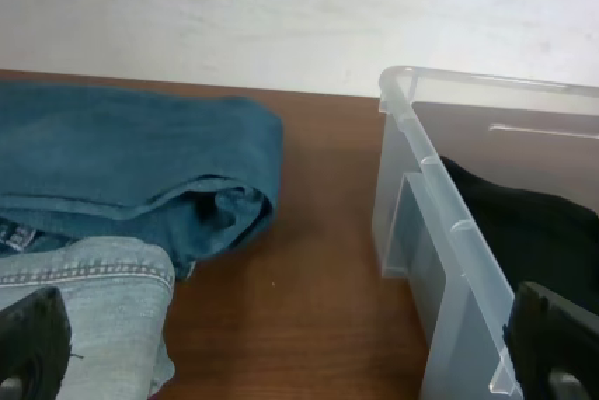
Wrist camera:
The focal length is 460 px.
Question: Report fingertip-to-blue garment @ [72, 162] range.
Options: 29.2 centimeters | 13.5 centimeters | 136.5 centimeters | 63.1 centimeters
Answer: 29.2 centimeters

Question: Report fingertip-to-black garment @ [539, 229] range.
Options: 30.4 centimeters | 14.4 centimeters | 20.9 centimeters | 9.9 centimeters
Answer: 30.4 centimeters

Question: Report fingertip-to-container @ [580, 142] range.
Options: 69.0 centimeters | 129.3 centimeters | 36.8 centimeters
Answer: 36.8 centimeters

